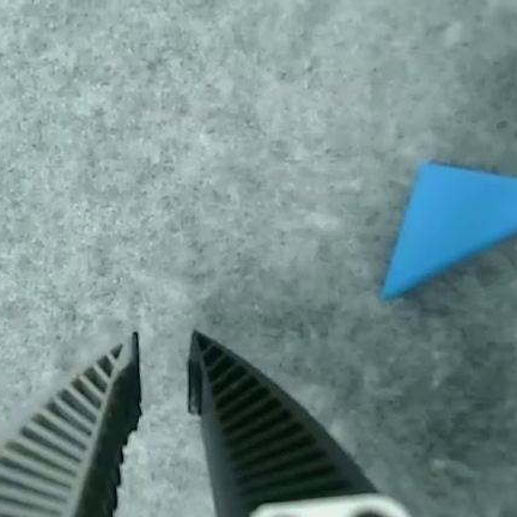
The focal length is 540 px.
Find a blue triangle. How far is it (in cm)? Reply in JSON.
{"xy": [462, 221], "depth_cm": 12.1}
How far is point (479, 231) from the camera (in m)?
0.120
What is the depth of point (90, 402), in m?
0.103
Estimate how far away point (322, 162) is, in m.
0.132
